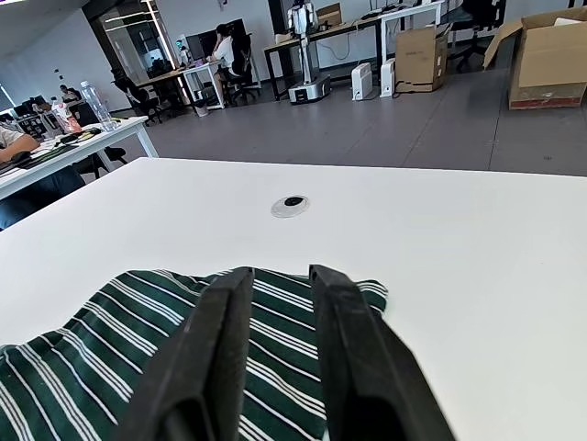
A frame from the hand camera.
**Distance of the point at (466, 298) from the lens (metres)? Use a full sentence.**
The range from the camera to the point at (466, 298) is 0.230 metres.

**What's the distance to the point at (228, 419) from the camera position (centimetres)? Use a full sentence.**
From the viewpoint of this photo, the point at (228, 419) is 6.5 centimetres away.

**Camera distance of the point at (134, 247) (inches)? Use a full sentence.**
The estimated depth of the point at (134, 247) from the camera is 17.1 inches.

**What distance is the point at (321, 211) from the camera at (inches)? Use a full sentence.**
From the lens, the point at (321, 211) is about 15.0 inches away.

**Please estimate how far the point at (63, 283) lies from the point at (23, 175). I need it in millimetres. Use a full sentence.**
Measured point to point, the point at (63, 283) and the point at (23, 175) are 992 millimetres apart.

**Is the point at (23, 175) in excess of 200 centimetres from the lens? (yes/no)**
no

